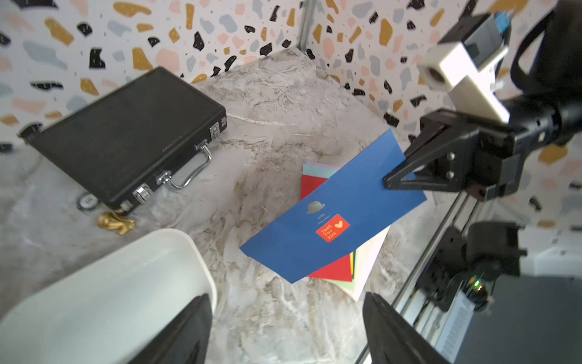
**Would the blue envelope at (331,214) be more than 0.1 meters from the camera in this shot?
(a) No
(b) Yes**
(b)

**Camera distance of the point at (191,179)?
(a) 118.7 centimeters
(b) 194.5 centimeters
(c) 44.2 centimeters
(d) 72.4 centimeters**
(c)

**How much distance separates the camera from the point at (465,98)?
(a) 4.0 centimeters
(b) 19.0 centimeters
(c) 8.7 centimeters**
(b)

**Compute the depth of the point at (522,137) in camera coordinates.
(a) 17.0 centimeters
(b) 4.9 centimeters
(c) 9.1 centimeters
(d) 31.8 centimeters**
(a)

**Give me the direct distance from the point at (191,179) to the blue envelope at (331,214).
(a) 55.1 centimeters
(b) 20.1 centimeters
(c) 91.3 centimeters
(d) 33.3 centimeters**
(d)

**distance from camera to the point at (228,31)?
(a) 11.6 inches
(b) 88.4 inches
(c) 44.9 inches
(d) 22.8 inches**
(d)

